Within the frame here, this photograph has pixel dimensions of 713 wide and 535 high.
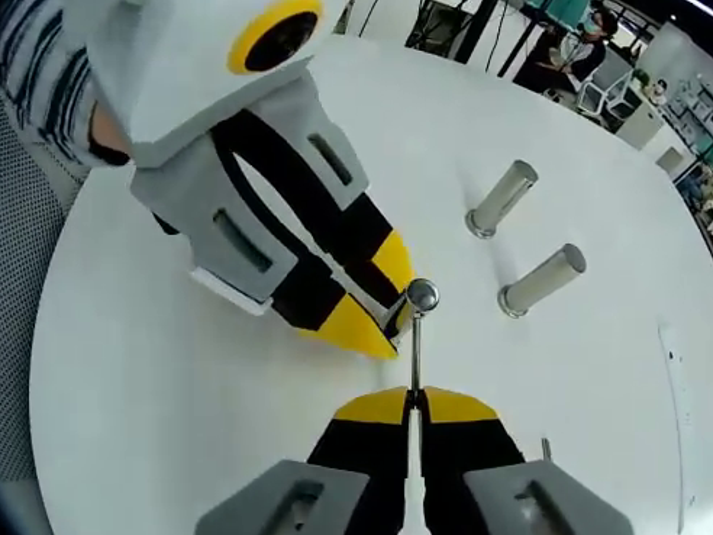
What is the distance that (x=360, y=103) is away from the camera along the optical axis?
0.877 feet

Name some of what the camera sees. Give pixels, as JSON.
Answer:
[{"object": "thin cotter pin", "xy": [416, 350]}]

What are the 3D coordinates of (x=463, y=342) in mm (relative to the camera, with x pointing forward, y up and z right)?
(174, -46, 63)

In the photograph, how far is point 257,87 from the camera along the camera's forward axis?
0.085m

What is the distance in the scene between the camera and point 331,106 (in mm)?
256

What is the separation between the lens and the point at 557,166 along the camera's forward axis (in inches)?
11.90

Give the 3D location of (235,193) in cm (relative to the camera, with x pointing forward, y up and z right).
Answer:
(9.7, 2.5, -4.2)

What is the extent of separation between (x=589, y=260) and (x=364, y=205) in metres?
0.245

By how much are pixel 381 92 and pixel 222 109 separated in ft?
0.839

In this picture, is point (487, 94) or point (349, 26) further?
point (349, 26)

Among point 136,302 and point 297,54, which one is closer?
point 297,54

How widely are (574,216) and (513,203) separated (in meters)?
0.145

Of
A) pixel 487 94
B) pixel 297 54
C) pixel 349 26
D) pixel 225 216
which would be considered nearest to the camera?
pixel 297 54

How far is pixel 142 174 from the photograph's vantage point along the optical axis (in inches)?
3.07

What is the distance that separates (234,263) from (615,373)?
286 millimetres

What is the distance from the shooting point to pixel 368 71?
0.304m

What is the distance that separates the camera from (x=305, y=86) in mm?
111

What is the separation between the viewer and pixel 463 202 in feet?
0.755
